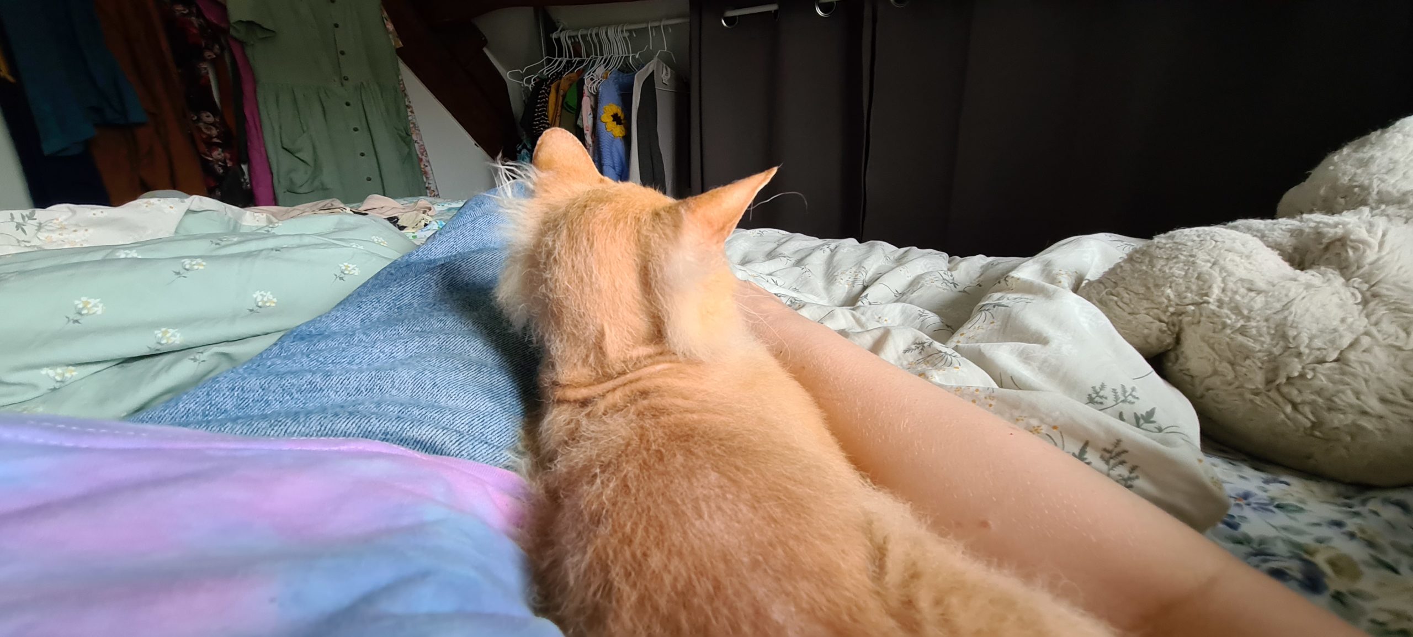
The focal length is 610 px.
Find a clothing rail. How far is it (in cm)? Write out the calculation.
Pixel: (622, 26)
Edges: (551, 34), (687, 20)
Size in the image = sqrt((687 - 551)^2 + (34 - 20)^2) = 137 px
True size ≈ 55.0 cm
Distance = focal length * true size / size in the image = 610 * 55.0 / 137 = 244.9 cm
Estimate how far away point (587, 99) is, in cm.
234.9
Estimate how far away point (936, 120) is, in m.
1.89
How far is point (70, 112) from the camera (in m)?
1.72
